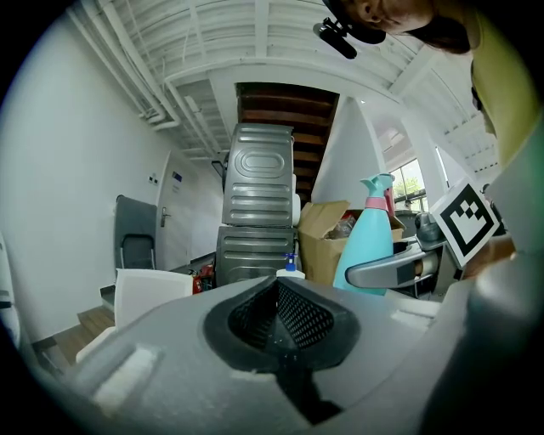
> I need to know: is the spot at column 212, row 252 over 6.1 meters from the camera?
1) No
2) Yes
1)
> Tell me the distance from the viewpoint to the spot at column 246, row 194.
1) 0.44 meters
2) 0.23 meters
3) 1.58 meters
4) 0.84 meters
4)
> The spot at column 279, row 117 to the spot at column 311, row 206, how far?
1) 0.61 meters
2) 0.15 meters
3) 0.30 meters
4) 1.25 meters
4)
